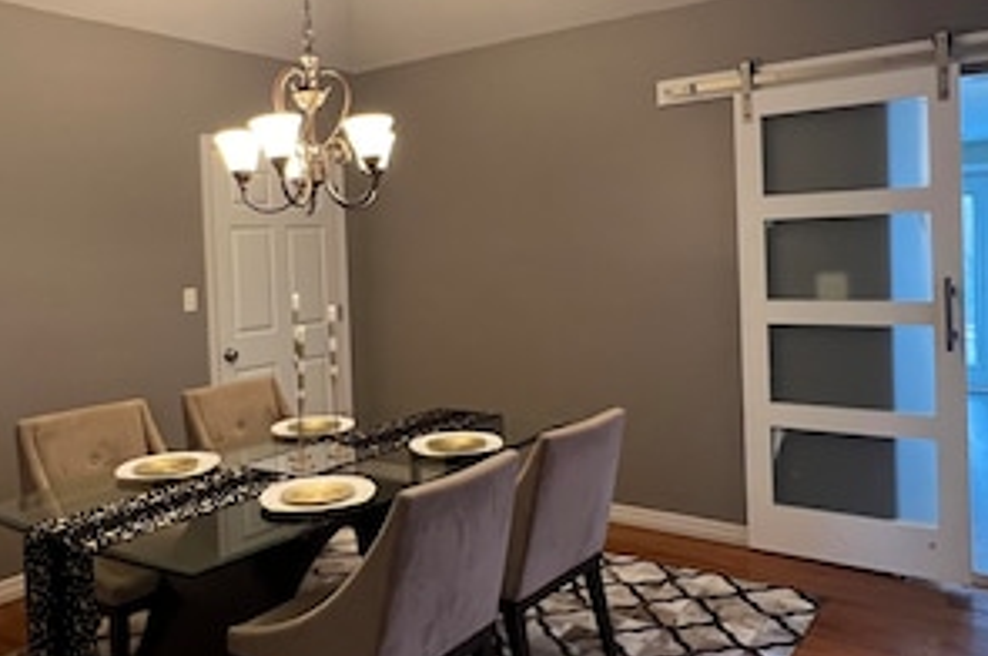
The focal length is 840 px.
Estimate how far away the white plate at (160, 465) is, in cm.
262.8
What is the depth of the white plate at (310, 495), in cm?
232.0
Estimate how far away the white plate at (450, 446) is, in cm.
283.7
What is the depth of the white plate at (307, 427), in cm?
314.1
